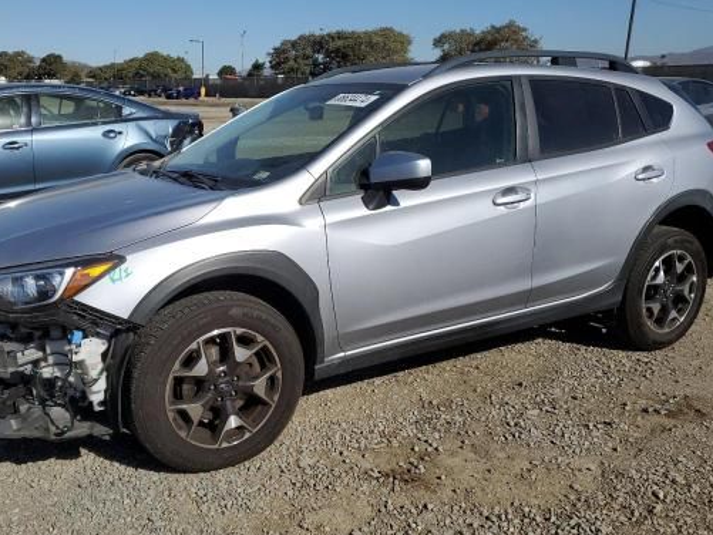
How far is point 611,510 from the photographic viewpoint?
3060mm

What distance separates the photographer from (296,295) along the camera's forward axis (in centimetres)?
335

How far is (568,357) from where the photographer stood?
4.71 metres

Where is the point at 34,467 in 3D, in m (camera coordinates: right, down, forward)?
(-1.45, 0.90, 3.33)

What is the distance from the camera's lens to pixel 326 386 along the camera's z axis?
4271mm

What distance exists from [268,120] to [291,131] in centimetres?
36

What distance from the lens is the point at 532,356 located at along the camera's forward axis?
186 inches

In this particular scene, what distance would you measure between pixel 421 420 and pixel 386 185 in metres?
1.23

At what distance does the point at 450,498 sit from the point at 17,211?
2492 mm

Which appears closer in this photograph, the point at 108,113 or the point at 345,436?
the point at 345,436

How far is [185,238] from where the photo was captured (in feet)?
10.2

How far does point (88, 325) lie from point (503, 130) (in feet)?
7.86

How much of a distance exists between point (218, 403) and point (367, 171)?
49.5 inches

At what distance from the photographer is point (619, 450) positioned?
3.57 meters

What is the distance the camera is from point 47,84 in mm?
8534

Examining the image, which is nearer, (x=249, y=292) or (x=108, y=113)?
(x=249, y=292)

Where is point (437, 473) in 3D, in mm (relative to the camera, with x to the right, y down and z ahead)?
(360, 914, 3345)

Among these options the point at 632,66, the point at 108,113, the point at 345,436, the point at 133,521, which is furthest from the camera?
the point at 108,113

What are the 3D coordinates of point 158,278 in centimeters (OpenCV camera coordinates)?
(-80, 4, 302)

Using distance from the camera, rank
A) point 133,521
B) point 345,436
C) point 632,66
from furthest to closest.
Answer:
point 632,66
point 345,436
point 133,521

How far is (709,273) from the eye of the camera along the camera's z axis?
5.01m

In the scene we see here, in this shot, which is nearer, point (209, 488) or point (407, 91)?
point (209, 488)

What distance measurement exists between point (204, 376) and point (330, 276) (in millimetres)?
730
